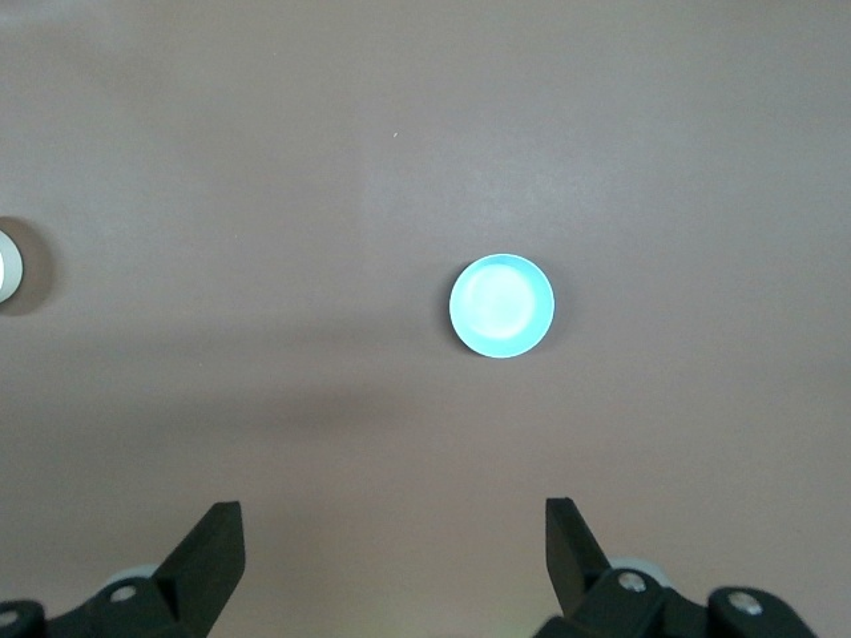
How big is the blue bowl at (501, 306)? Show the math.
Actual size ≈ 12.6 cm
Edges: (448, 306), (555, 306)
Size in pixels = 555 - 448 = 107 px
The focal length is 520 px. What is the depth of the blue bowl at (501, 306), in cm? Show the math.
Depth = focal length * actual size / size in pixels = 520 * 12.6 / 107 = 61.2 cm
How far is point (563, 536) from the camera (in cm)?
12.7
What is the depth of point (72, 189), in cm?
61.6
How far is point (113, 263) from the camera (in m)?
0.628
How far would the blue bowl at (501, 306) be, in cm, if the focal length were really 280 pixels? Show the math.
Depth = focal length * actual size / size in pixels = 280 * 12.6 / 107 = 33.0 cm
